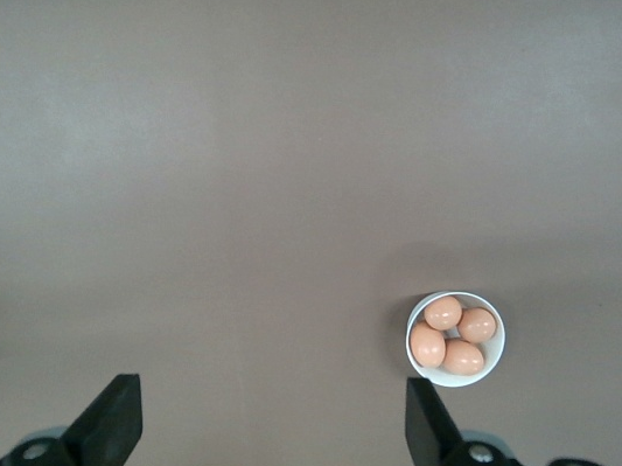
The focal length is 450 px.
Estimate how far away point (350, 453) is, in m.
0.605
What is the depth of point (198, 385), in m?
0.593
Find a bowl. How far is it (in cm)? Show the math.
Location: (493, 348)
Endpoints: (455, 291), (455, 387)
Apparent span = 387 − 291 = 96 px
True span ≈ 11.5 cm
Distance from the camera = focal length × true span / apparent span = 450 × 11.5 / 96 = 53.9 cm
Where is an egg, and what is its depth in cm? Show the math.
Location: (427, 342)
Endpoints: (427, 325), (427, 367)
Apparent span = 367 − 325 = 42 px
True span ≈ 4.9 cm
Distance from the camera = focal length × true span / apparent span = 450 × 4.9 / 42 = 52.5 cm
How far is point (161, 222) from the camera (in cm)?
56.7
